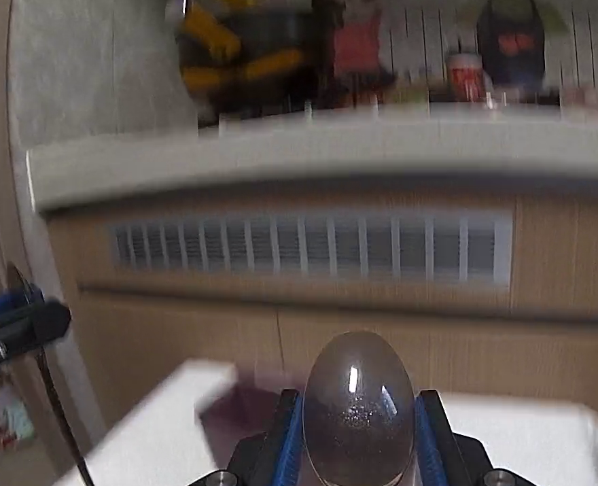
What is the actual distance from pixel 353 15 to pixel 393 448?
1060 mm

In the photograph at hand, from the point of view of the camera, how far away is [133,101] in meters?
0.928

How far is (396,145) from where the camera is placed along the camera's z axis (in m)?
0.405

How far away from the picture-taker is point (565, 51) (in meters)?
0.751

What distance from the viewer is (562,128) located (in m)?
0.329

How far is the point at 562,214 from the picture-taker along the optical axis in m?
0.369

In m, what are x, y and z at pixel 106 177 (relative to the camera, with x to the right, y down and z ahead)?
(-0.295, -0.105, 0.587)

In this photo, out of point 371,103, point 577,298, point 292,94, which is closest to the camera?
point 577,298

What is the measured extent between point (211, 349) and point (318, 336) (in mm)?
184

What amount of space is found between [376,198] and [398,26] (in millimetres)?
679

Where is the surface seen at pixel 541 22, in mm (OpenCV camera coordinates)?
(532, -537, 757)

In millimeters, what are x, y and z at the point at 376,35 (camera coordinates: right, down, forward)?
(172, -519, 933)

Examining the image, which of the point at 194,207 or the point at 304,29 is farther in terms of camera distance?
the point at 304,29

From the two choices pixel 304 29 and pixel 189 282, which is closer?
pixel 189 282

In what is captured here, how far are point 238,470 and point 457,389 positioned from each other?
0.450 m

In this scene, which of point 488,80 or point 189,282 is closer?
point 189,282

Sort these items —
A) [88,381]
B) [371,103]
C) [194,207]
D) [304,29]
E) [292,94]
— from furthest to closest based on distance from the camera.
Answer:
1. [371,103]
2. [88,381]
3. [292,94]
4. [304,29]
5. [194,207]

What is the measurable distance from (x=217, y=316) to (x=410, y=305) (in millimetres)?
277

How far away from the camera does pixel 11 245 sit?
2.113 feet

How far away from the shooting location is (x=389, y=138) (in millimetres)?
407

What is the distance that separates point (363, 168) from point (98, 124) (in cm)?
67.5

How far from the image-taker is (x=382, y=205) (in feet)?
1.482

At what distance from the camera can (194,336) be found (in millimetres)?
619
